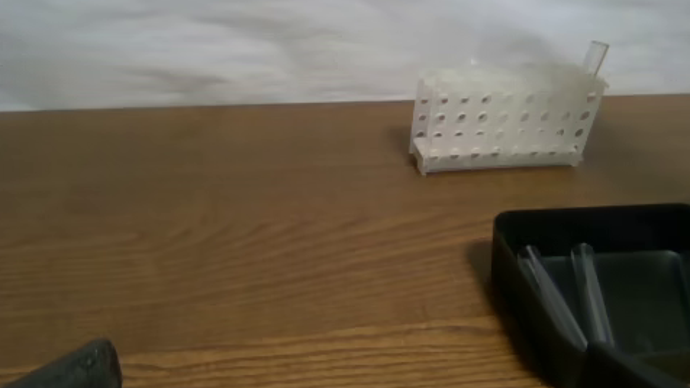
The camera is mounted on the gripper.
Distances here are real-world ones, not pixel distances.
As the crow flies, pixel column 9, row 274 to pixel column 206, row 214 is 5.8 in.
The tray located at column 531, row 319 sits 11.5 in from the camera.
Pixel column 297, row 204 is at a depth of 16.7 in.
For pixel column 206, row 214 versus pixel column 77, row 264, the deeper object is pixel column 206, row 214.
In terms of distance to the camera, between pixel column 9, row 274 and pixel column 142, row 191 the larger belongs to pixel column 142, row 191.
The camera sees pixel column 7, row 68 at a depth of 21.7 in.
